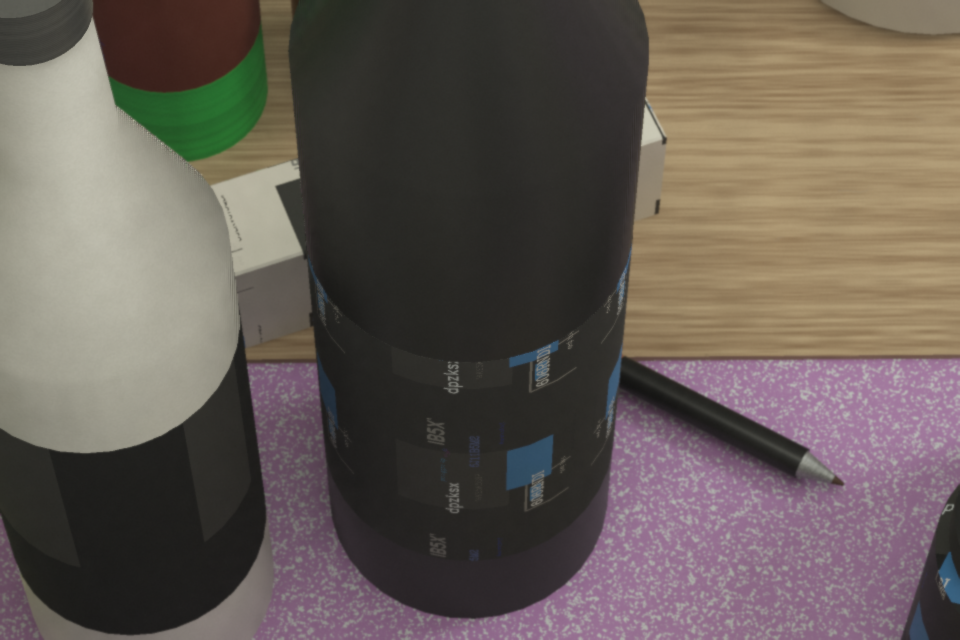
Query: Compute the depth of the surface at 626,199 in camera coordinates. (in millimeters) Roughly is fine.
Result: 690
Query: In this picture, how far from the camera is the surface at 231,334, in millimeters? Roughly is fine.
Result: 707
Query: Could you estimate how far the surface at 316,410 is from the camera, in millimeters? Roughly is fine.
Result: 879
Query: Estimate the distance from the camera to the pen at 722,422. (in millimeters) Roughly is fine.
Result: 863
Query: What's the camera's distance to the surface at 239,517, in millimeters? Roughly is fine.
Result: 773
Query: depth of the surface at 411,561
(in millimeters) Roughly is fine.
Result: 815
Query: Depth to the surface at 309,315, please. (in millimeters) Roughly is fine.
Result: 885
